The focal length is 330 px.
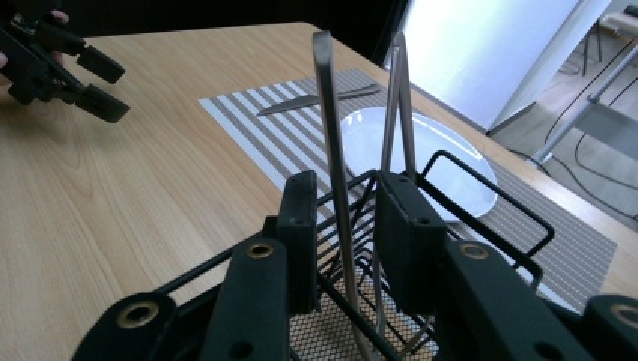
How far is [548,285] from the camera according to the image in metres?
0.32

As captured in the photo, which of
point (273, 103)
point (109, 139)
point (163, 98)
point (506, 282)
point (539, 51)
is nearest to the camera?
point (506, 282)

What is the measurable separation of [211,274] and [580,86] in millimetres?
3555

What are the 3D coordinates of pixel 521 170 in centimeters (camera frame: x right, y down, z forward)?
(28.7, -1.3, 46.0)

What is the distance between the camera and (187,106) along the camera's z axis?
0.40 metres

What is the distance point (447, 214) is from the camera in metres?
0.34

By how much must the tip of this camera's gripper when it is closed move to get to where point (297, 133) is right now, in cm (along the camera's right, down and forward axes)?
(-3.5, -6.5, 29.2)

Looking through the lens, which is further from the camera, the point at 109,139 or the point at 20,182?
the point at 109,139

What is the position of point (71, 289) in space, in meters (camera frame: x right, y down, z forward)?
(-0.167, 0.074, 0.220)

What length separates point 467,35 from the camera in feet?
5.29

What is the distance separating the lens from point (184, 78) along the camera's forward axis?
436 millimetres

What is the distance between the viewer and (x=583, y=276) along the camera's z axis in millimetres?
337

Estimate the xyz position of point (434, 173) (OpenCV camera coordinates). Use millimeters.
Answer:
(142, -8, 401)

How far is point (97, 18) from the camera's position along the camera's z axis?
1.04 metres

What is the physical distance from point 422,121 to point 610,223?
0.27 metres

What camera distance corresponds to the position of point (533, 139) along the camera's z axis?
6.240ft

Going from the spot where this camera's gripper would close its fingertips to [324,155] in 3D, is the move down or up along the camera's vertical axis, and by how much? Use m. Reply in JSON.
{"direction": "up", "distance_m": 0.035}

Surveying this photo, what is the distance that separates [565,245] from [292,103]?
36.9 cm

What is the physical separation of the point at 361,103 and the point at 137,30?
1.04 m

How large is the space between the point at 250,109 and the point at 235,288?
15.12 inches

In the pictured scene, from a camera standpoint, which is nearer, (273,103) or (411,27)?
(273,103)

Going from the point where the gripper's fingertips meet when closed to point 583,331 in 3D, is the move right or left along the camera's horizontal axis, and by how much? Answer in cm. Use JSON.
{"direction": "right", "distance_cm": 3.8}

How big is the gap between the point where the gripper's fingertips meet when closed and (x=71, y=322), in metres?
0.21

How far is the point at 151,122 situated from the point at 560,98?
2.98 m

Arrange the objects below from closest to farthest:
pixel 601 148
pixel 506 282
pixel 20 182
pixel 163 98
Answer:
1. pixel 506 282
2. pixel 20 182
3. pixel 163 98
4. pixel 601 148

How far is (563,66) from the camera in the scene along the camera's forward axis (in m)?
3.10

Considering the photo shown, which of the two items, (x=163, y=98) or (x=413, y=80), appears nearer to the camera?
(x=163, y=98)
